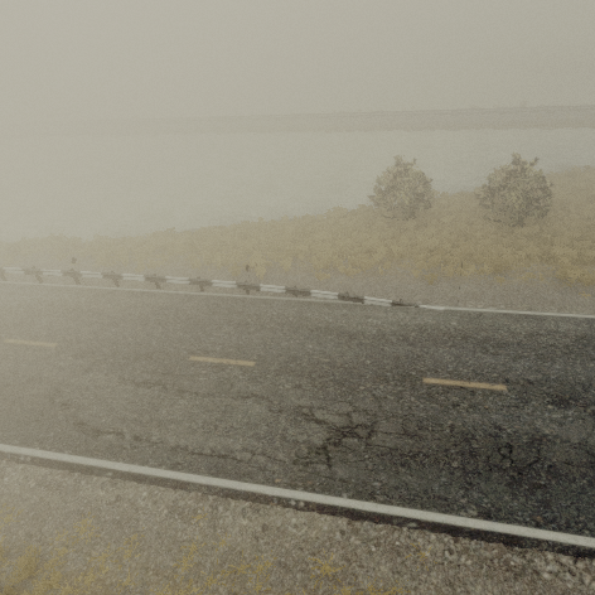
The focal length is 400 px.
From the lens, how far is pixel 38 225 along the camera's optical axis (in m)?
27.5

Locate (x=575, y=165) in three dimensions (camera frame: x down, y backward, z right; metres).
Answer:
(-8.21, -22.83, 17.36)

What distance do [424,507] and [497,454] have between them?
7.23 feet

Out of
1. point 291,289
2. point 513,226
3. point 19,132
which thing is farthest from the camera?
point 19,132

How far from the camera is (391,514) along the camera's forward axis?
354 inches

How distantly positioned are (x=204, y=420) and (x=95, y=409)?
342 cm

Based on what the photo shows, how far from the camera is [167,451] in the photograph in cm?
1115

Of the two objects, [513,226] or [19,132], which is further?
[19,132]

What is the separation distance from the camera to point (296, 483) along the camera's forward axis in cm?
988

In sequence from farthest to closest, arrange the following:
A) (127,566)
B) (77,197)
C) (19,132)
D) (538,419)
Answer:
(19,132), (77,197), (538,419), (127,566)

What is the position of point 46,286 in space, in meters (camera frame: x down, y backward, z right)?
(-0.60, -19.12, -10.97)

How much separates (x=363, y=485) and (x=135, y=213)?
2351 cm

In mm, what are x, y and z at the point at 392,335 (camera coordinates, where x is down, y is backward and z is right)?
(1231, -13246, 3187)

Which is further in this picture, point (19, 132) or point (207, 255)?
point (19, 132)

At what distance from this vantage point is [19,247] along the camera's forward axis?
882 inches

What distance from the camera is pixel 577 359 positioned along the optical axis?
36.9 ft

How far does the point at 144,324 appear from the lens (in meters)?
15.6

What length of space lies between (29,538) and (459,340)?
1194 cm

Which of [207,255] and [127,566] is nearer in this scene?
[127,566]

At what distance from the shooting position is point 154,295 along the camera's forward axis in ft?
56.9
